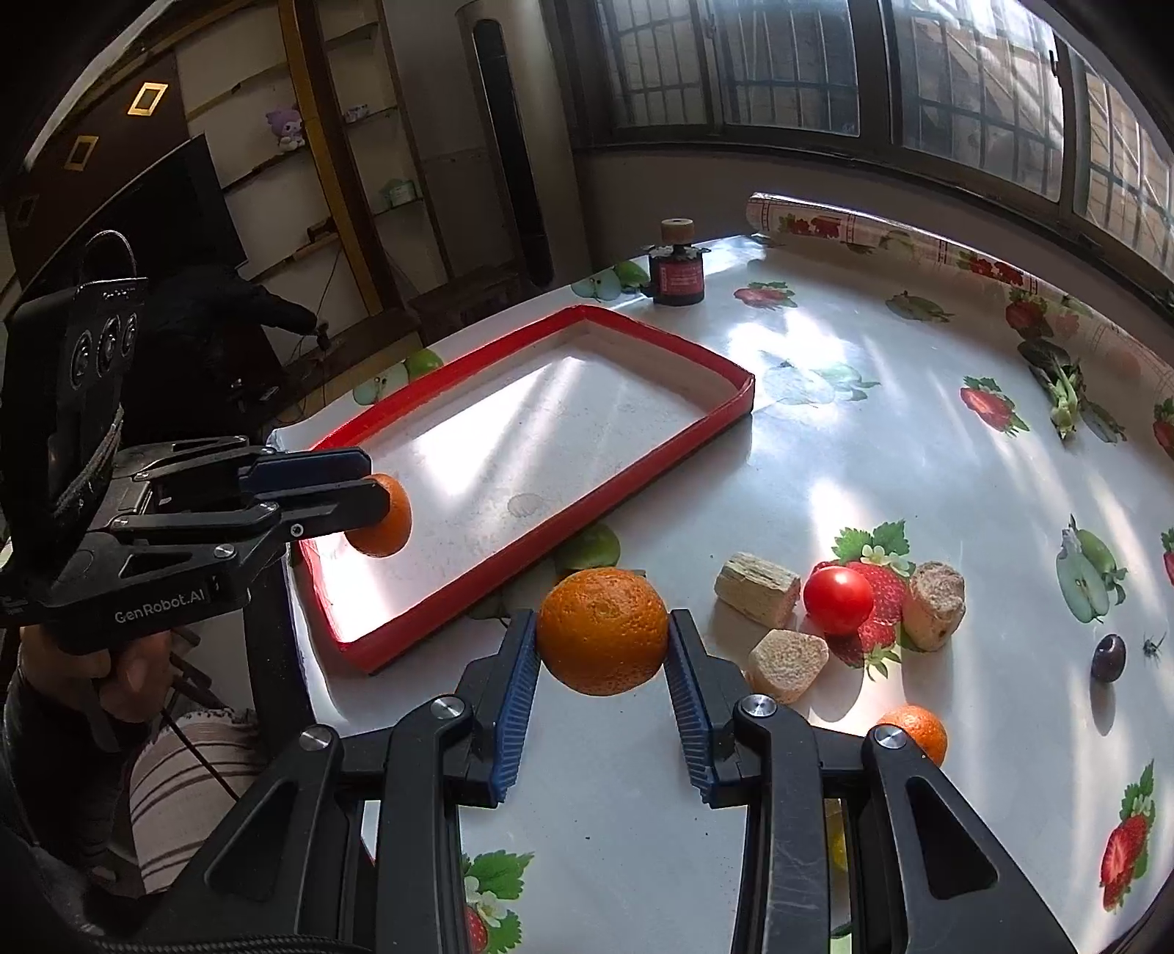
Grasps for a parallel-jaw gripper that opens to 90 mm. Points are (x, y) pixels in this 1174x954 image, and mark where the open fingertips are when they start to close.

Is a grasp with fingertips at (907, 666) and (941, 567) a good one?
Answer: Yes

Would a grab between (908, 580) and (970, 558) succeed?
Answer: No

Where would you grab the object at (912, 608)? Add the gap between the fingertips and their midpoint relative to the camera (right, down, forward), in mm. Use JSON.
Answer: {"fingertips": [[888, 574], [962, 652]], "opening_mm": 60, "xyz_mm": [163, 53, 178]}

